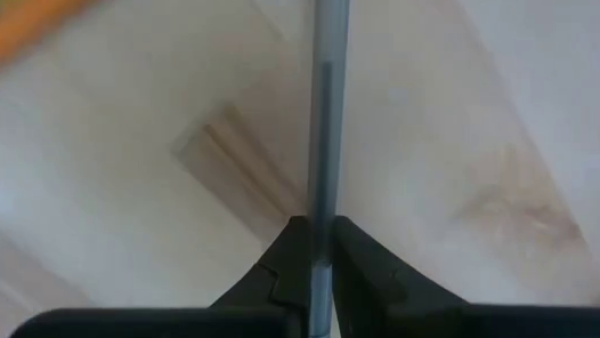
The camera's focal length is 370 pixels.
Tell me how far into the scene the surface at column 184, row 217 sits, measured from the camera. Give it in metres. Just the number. 0.111
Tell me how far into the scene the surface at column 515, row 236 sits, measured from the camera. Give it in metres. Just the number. 0.137
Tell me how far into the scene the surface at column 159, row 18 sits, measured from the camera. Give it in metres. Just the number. 0.090
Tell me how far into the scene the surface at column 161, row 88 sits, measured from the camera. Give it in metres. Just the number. 0.096
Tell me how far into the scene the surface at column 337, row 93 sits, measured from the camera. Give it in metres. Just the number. 0.105
